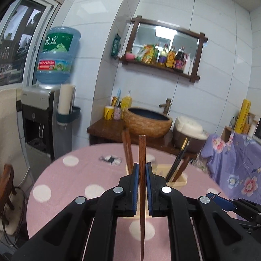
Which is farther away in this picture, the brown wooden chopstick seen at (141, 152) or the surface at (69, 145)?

The surface at (69, 145).

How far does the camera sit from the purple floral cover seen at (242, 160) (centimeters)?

68.4cm.

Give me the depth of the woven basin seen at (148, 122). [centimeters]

76.8cm.

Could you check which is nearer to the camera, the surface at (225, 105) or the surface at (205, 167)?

The surface at (205, 167).

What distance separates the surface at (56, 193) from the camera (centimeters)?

29.9cm.

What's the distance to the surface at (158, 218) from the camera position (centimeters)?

29.0cm.

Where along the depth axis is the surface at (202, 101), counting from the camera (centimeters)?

105.3cm.

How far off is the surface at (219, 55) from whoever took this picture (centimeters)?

84.6cm.

